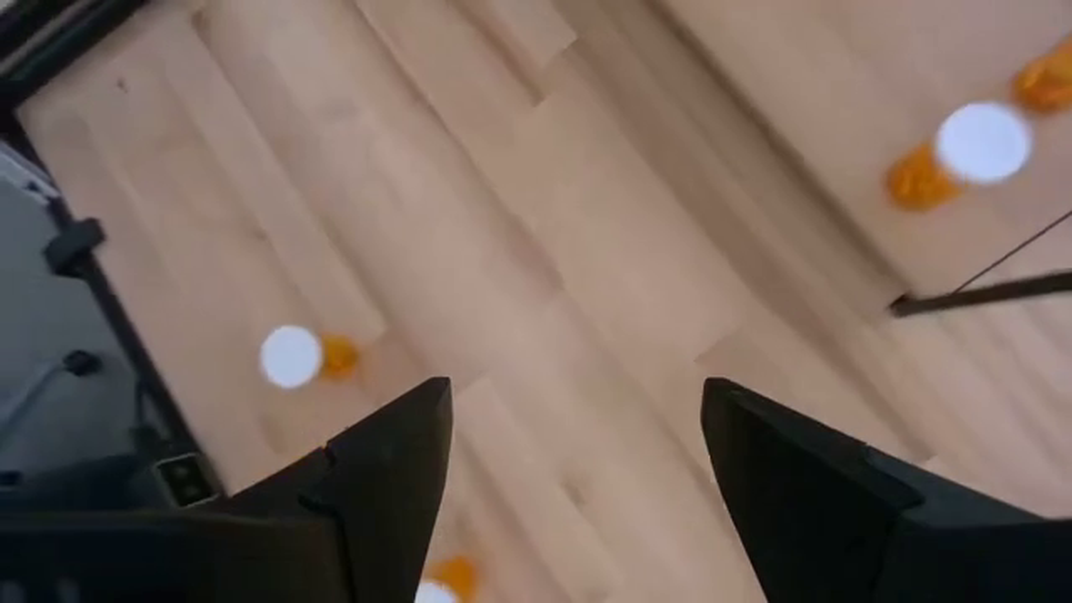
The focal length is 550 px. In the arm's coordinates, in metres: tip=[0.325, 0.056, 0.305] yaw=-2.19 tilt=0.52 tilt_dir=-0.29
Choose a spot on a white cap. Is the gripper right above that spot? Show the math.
White cap: at (984, 134)
Spot straight below the gripper: (621, 383)
Gap right in the image ≈ 0.202 m
Gap up in the image ≈ 0.137 m
Image right, in the arm's axes = (cos(yaw), sin(yaw)) = (cos(-2.19), sin(-2.19)) = (-0.580, -0.814)
Image up, in the arm's axes = (-sin(yaw), cos(yaw)) = (0.814, -0.580)
Move = gap right · image right + gap up · image up = 0.202 · (-0.580, -0.814) + 0.137 · (0.814, -0.580) = (-0.006, -0.244) m
Target = tip + move = (0.325, 0.056) + (-0.006, -0.244) = (0.319, -0.188) m
Distance to move = √((-0.006)² + (-0.244)²) = 0.244 m
Lined up (within 0.02 m)? 0.244 ≥ 0.02, so no
